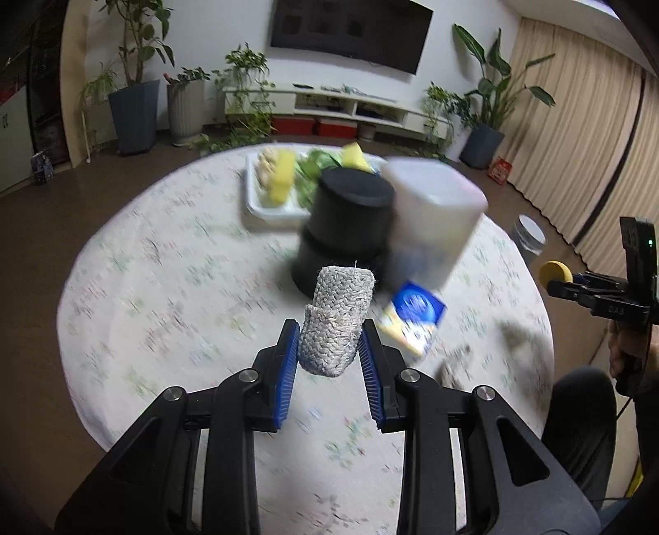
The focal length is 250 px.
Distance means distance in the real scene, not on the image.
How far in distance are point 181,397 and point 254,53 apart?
1.998 meters

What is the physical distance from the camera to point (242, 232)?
0.973 ft

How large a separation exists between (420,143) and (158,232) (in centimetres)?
271.9

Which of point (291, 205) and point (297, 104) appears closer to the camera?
point (291, 205)

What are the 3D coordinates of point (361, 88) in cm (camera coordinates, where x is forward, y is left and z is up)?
(185.7, -30.2, 154.9)

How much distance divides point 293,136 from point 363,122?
2.104ft

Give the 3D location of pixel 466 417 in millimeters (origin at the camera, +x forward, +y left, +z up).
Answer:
(61, -44, -49)

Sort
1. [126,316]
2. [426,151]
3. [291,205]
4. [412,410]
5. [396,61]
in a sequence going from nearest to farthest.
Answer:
[412,410], [126,316], [291,205], [396,61], [426,151]

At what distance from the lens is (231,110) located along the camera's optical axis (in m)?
1.429

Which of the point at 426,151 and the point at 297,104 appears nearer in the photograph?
the point at 297,104

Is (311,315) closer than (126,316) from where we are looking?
Yes

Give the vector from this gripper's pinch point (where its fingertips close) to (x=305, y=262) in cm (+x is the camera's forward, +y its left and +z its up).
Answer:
(10.3, 2.0, 3.5)

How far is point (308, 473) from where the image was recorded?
13.5cm

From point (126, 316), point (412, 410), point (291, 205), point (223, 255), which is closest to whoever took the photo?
point (412, 410)

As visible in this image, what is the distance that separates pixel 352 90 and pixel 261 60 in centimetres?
80.1

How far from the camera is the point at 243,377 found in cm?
7.5

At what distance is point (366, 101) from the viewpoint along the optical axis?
1.721 metres

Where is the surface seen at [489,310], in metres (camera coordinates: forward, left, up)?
(0.281, -0.214, -0.062)

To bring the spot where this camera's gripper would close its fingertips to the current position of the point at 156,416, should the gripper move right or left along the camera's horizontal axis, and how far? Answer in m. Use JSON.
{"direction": "left", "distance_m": 0.049}

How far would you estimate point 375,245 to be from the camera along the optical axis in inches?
8.41

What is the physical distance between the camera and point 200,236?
279mm

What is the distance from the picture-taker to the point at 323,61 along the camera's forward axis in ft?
5.283

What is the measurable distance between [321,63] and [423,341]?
222.5 cm

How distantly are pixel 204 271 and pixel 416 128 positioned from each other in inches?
90.10

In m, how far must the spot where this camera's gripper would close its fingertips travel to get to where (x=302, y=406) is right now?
0.089

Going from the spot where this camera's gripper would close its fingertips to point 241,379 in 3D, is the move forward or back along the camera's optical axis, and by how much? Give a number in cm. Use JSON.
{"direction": "back", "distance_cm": 5.7}

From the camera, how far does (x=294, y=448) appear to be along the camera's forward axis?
14.8 centimetres
